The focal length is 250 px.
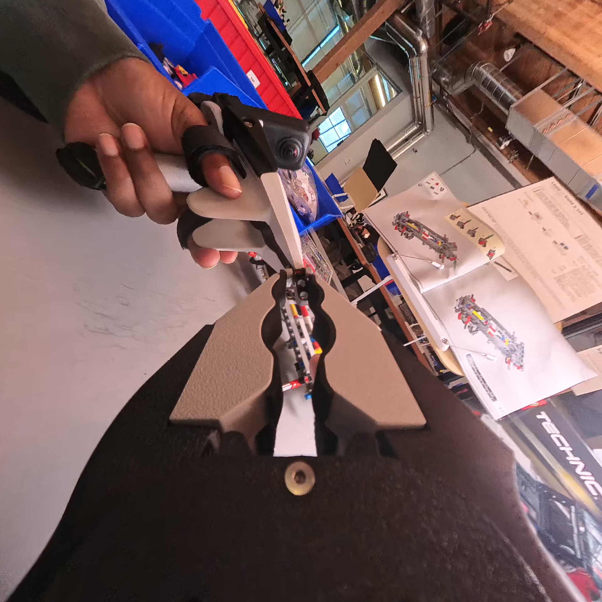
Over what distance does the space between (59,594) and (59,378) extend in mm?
127

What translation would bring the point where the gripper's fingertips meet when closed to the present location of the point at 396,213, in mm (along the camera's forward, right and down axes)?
(418, 216, -184)

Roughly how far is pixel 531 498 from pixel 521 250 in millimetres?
442

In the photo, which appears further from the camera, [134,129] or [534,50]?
[534,50]

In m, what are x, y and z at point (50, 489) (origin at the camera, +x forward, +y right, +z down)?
(0.108, -0.107, 0.081)

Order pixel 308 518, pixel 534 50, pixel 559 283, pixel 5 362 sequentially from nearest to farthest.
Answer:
1. pixel 308 518
2. pixel 5 362
3. pixel 559 283
4. pixel 534 50

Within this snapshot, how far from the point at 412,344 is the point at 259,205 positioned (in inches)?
64.74

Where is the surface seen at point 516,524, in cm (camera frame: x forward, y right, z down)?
(4.7, 4.0, 4.2)

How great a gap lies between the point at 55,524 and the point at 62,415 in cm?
4.3

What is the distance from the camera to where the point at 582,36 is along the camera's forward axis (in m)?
2.309

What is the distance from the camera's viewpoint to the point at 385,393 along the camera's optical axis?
0.231 ft

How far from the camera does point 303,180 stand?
593mm

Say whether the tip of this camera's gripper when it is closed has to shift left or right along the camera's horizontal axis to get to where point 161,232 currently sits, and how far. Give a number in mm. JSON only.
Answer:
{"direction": "left", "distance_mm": 133}

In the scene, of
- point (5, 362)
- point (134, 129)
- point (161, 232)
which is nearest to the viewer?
point (5, 362)

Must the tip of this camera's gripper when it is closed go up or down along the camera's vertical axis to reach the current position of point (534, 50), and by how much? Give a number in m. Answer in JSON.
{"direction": "up", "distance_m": 2.874}

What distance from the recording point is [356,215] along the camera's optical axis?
7.439 ft

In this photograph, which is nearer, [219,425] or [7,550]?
[219,425]

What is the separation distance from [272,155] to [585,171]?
3.533m

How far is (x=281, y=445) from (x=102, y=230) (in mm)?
231

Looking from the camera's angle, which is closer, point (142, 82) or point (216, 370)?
point (216, 370)

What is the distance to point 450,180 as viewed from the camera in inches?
165.91

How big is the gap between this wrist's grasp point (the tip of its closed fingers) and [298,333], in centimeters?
13.1

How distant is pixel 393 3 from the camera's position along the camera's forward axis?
331.2 cm

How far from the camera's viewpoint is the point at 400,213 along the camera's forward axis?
0.567 metres

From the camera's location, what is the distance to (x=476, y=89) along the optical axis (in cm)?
342.6

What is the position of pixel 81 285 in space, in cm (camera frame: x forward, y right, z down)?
(16.0, -13.9, -1.0)

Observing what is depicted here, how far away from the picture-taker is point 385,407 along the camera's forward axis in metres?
0.067
